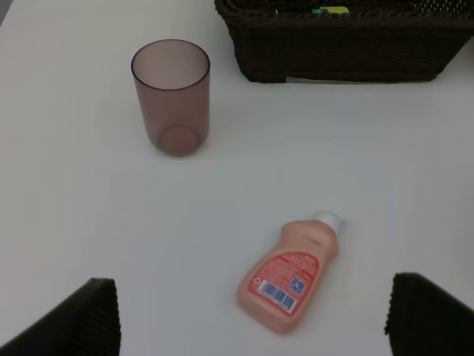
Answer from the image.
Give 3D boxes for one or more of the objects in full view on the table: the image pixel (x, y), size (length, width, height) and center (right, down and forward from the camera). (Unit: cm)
1. pink plastic bottle: [278, 291]; [11.3, 5.3, 3.3]; [5.0, 7.4, 38.3] cm
2. translucent pink cup: [172, 76]; [6.9, 6.6, 10.0]; [-6.1, -7.3, 44.0] cm

